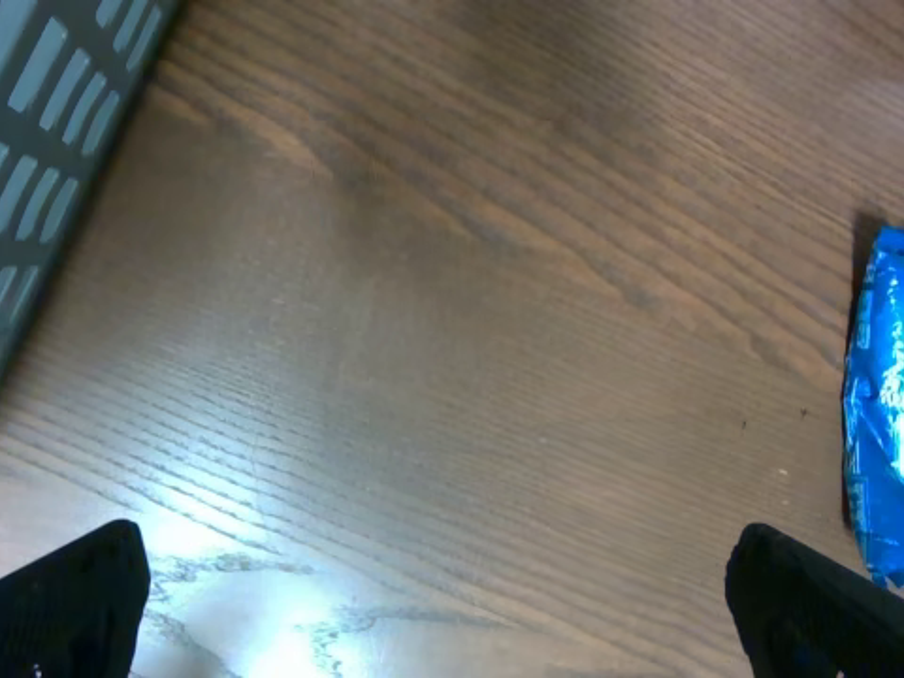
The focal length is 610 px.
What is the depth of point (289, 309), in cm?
29.0
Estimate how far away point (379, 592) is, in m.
0.307
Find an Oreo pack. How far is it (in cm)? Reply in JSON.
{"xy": [901, 370], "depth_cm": 33.3}
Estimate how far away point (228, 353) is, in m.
0.286
